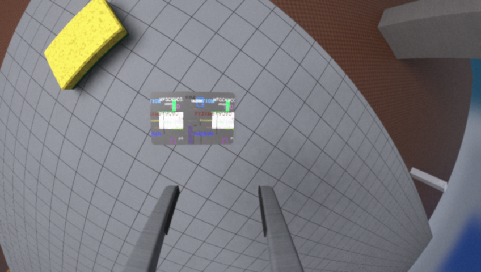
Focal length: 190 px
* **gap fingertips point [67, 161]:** 0.21 m
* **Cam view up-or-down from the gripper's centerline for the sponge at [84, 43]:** Up
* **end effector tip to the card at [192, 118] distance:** 0.11 m
